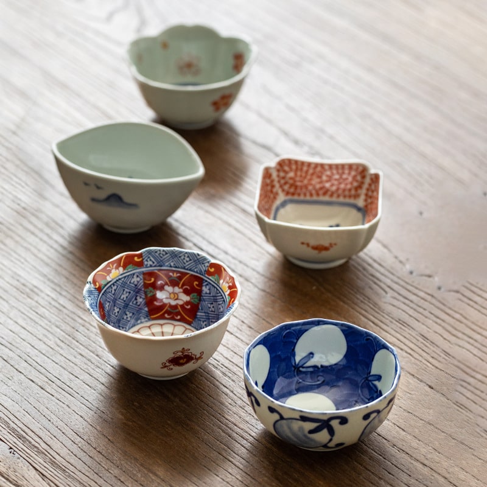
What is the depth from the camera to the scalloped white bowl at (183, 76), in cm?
123.0
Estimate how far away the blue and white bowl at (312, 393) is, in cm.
94.2
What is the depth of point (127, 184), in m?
1.08
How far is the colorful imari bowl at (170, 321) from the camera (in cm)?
98.3
